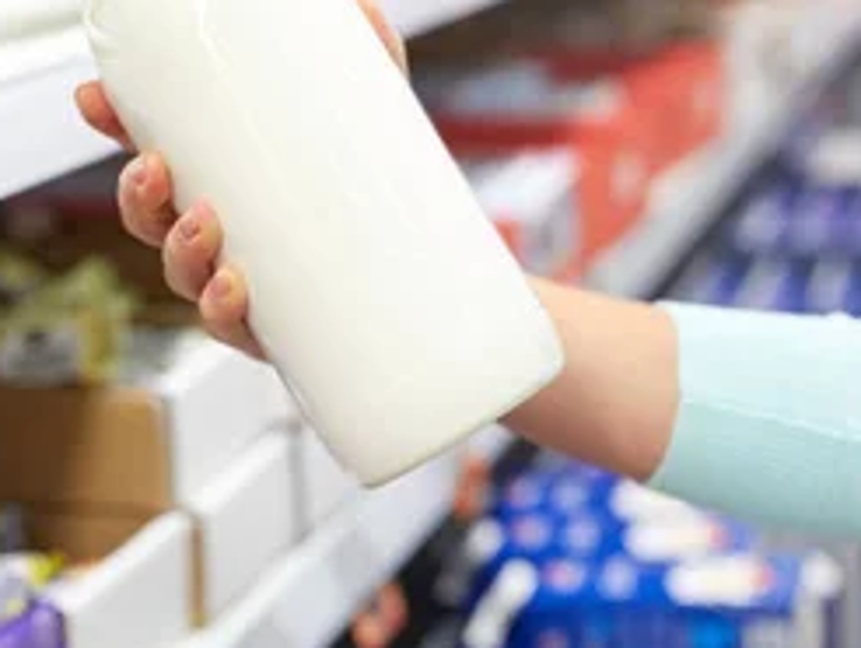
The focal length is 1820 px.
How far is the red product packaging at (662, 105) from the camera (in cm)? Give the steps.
Edges: (551, 65), (726, 65)
Real span: about 23.8 cm
Apparent span = 726 - 551 = 175 px
Depth = focal length * real span / apparent span = 1820 * 23.8 / 175 = 247.5 cm
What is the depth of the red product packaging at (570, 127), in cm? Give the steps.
Edges: (437, 80), (623, 235)
Real span: about 27.4 cm
Apparent span = sqrt((623 - 437)^2 + (235 - 80)^2) = 242 px
Depth = focal length * real span / apparent span = 1820 * 27.4 / 242 = 206.1 cm
